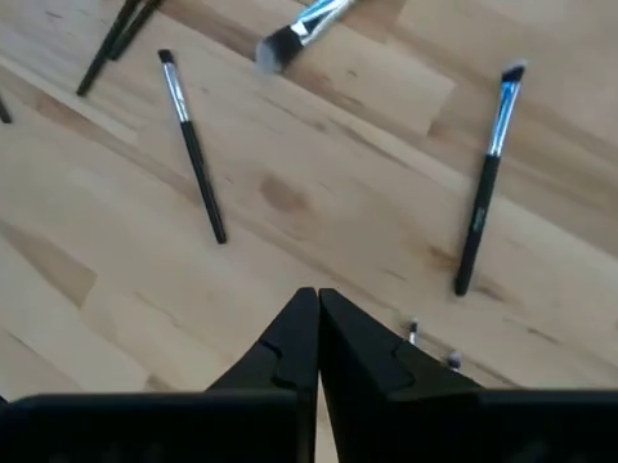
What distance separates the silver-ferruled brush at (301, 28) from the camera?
9.8 in
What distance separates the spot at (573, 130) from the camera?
9.4 in
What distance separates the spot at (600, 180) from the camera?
9.4 in
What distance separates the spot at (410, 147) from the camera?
9.9 in
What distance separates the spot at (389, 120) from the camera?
10.0 in
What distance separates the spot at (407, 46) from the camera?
9.8 in
